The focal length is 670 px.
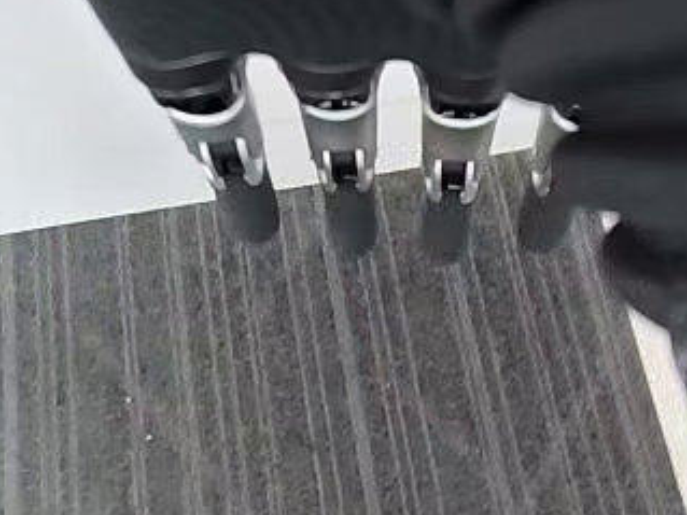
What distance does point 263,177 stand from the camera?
17.4 cm

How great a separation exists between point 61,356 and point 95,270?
0.089m

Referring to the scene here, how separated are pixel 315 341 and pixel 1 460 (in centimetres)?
29.1

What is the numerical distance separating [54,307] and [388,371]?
32.1 centimetres

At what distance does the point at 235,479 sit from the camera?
1.918ft

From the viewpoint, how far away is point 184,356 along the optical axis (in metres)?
0.647

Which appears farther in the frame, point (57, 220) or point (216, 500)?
point (57, 220)

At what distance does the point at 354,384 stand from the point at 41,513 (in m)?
0.286

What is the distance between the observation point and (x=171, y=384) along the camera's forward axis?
63.6 cm

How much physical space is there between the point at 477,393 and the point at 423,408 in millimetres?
51

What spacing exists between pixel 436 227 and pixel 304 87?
0.179 feet

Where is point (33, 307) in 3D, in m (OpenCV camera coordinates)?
(-0.285, 0.052, 0.696)

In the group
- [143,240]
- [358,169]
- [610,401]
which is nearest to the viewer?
[358,169]

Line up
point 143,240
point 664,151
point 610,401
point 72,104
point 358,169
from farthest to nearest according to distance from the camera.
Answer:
point 143,240 > point 72,104 > point 610,401 > point 358,169 > point 664,151

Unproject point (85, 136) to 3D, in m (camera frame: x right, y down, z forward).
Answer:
(-0.209, -0.094, 0.640)

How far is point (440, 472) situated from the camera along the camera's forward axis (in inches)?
21.95

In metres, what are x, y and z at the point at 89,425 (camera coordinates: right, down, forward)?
(-0.223, 0.152, 0.632)

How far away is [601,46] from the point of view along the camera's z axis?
0.168ft

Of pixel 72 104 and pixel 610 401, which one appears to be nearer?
pixel 610 401

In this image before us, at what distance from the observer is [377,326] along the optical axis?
630 mm

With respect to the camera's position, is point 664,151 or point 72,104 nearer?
point 664,151

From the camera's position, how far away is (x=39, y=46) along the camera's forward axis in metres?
0.559

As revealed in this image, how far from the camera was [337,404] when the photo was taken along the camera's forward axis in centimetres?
60.1
